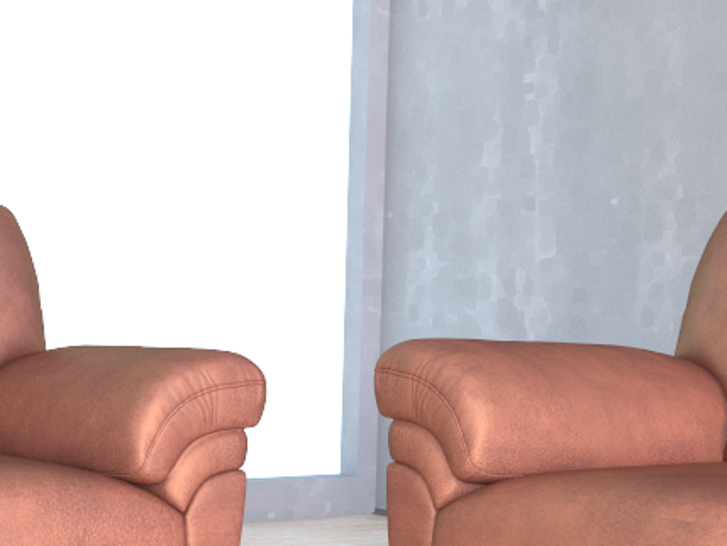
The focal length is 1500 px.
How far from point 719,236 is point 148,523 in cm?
133

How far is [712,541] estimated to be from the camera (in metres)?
2.07

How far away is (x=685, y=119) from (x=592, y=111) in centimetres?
37

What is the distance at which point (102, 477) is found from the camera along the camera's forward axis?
247 centimetres

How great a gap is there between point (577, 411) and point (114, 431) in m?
0.80

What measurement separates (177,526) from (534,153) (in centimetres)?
262

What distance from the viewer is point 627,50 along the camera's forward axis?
455 centimetres

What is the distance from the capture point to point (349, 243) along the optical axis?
17.7 feet

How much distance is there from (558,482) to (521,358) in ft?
1.09

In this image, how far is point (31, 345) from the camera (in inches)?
121

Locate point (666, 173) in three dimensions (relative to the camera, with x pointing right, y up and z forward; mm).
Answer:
(880, 285, 4408)

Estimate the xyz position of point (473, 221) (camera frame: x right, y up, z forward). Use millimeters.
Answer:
(366, 169, 5039)

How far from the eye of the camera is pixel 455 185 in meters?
5.12

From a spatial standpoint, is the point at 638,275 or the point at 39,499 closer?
the point at 39,499

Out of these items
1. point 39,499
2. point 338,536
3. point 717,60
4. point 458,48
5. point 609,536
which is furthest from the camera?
point 458,48

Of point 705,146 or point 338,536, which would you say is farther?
point 338,536

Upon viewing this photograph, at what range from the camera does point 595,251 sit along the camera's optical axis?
181 inches

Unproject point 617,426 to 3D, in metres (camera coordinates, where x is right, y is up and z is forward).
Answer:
(0.45, -0.27, 2.66)

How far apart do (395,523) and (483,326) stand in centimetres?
241

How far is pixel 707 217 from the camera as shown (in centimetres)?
429

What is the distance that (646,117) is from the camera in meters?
4.48

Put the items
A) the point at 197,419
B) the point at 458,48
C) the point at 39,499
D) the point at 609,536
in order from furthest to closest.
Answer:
the point at 458,48 > the point at 197,419 > the point at 39,499 > the point at 609,536

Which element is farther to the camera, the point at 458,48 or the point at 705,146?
the point at 458,48
